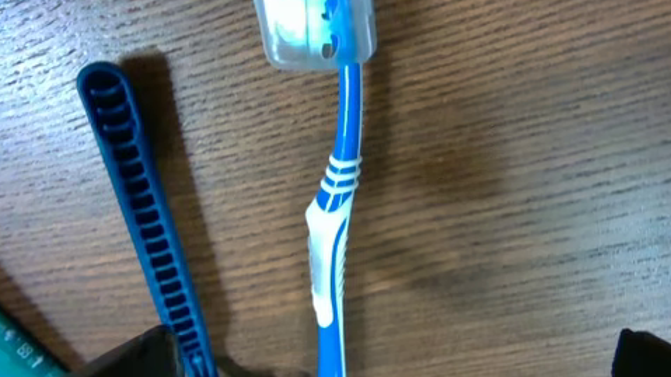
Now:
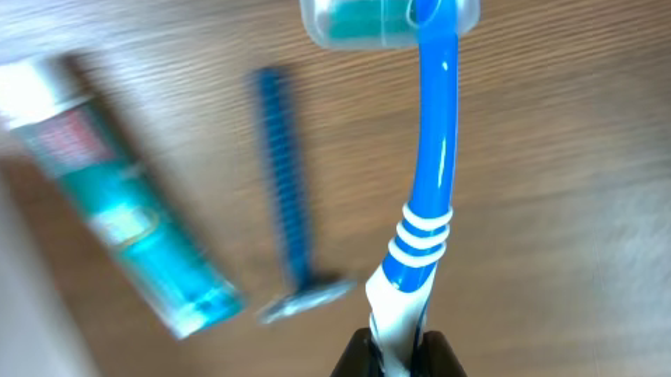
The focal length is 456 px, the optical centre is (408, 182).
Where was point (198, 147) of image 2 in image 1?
[12, 205]
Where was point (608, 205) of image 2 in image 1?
[666, 272]
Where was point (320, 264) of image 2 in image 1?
[230, 370]
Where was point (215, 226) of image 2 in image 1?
[60, 321]
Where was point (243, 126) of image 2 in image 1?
[80, 170]
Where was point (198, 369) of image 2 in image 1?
out of view
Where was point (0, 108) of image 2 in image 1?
out of view
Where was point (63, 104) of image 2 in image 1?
out of view
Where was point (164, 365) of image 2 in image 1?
out of view
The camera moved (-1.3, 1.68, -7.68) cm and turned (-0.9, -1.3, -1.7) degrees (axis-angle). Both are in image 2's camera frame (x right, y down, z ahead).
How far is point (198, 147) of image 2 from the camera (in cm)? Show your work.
In image 1: (12, 205)
Lens distortion: small
With the camera's turn undone = (12, 205) rotated by (0.9, 1.3, 1.7) degrees = (30, 186)
Parallax in x = 30 - 198 = -168 px
Pixels from centre = 30 - 408 = -378 px
Depth = (focal length * move right - pixels from centre * move ahead) / parallax = (456 * (-1.3) - (-378) * (-7.68)) / (-168) = (-592.8 - 2903.04) / (-168) = -3495.84 / (-168) = 20.8 cm
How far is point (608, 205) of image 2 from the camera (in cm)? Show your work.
In image 1: (666, 272)
Lens distortion: small
With the camera's turn undone = (666, 272) rotated by (0.9, 1.3, 1.7) degrees = (676, 274)
Parallax in y = 274 - 205 = 69 px
Pixels from centre = 274 - 182 = 92 px
Depth = (focal length * move down - pixels from centre * move ahead) / parallax = (456 * 1.68 - 92 * (-7.68)) / 69 = (766.08 - (-706.56)) / 69 = 1472.64 / 69 = 21.3 cm
